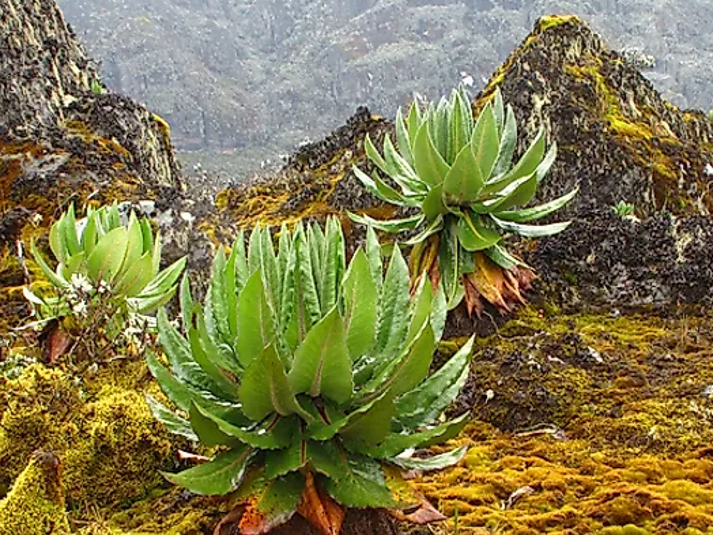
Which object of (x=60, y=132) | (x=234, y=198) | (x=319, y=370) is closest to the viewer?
(x=319, y=370)

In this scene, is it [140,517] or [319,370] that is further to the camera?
[140,517]

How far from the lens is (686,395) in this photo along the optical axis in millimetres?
7289

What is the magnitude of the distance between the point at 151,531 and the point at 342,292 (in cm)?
187

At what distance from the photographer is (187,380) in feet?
15.1

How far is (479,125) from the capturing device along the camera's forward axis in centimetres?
809

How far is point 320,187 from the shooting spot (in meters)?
13.4

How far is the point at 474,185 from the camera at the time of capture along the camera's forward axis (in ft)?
26.3

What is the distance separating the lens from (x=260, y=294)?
4100 millimetres

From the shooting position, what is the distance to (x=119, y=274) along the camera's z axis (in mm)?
7083

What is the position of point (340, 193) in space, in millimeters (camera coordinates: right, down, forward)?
(-196, -940, 12175)

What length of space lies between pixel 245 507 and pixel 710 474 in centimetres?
329

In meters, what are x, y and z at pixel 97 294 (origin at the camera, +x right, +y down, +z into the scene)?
(-1.89, 0.21, 6.86)

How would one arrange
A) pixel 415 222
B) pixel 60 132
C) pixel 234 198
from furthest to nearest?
pixel 234 198 > pixel 60 132 > pixel 415 222

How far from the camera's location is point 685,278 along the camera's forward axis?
977 cm

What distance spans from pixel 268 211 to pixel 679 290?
6.37 metres

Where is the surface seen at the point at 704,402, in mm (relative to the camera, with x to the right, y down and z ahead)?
(2691, 1043, 7062)

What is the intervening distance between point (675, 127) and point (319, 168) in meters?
5.59

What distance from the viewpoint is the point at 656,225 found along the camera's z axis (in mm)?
10613

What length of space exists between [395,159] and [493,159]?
931 mm

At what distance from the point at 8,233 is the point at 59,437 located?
64.9 inches

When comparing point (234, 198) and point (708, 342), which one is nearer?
point (708, 342)

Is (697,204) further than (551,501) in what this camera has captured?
Yes
